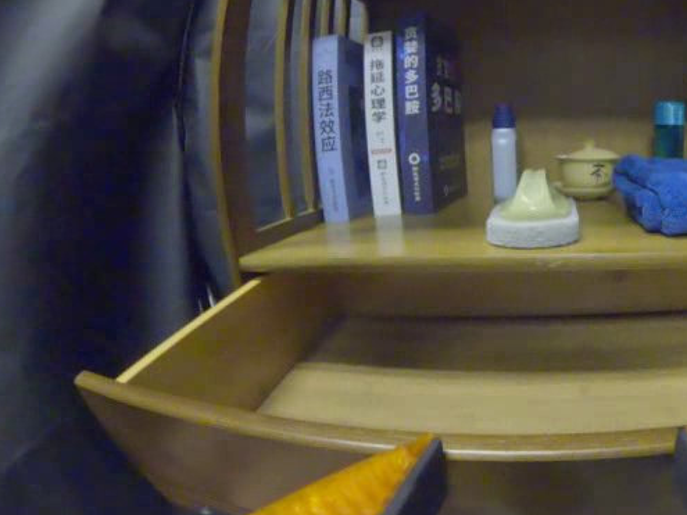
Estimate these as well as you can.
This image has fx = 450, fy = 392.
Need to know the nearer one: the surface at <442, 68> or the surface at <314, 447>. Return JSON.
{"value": "surface at <314, 447>"}
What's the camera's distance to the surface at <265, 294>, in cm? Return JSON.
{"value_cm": 42.1}
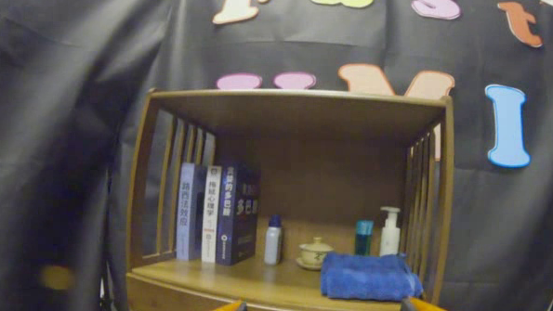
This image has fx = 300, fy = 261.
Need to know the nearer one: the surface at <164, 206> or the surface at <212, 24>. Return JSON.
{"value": "surface at <164, 206>"}
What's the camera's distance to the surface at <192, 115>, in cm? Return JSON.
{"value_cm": 67.5}
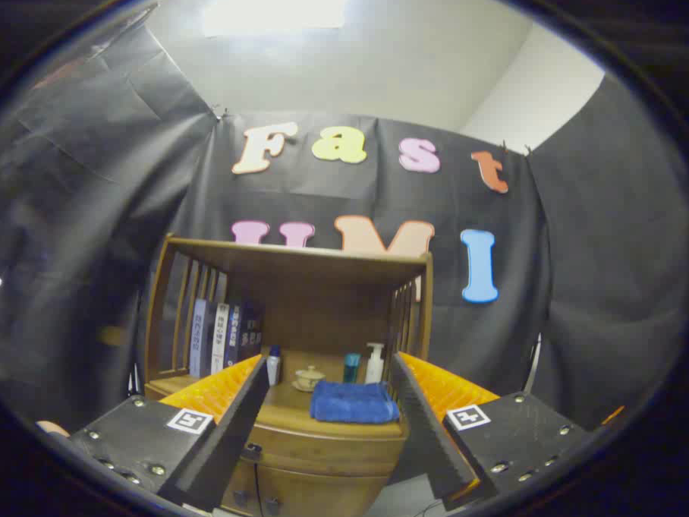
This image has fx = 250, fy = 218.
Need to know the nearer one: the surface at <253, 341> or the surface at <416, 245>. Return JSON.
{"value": "surface at <253, 341>"}
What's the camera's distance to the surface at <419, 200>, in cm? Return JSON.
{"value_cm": 93.9}
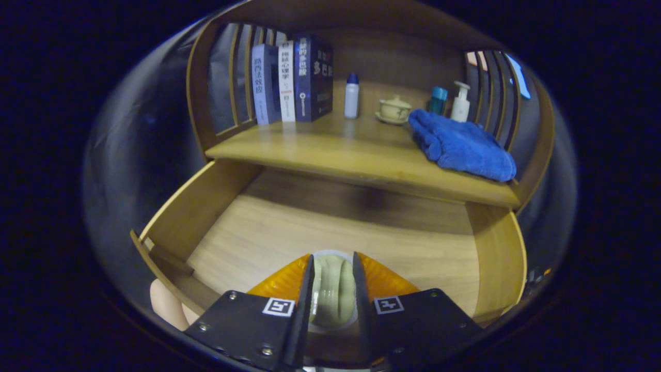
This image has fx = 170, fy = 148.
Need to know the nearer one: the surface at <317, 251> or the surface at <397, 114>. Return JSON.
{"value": "surface at <317, 251>"}
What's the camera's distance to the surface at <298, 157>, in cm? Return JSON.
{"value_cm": 21.5}
